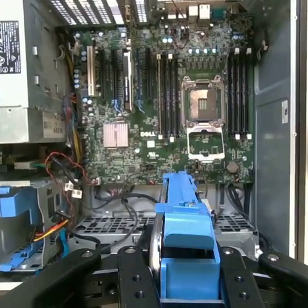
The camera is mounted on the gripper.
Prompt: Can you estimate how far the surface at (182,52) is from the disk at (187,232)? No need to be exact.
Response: about 41 centimeters

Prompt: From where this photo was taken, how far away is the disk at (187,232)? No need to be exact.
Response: about 10 centimeters

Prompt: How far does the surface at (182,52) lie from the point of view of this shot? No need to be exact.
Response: about 45 centimeters

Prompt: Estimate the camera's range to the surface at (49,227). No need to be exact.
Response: about 33 centimeters

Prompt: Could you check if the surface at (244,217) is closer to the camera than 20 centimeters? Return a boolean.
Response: false

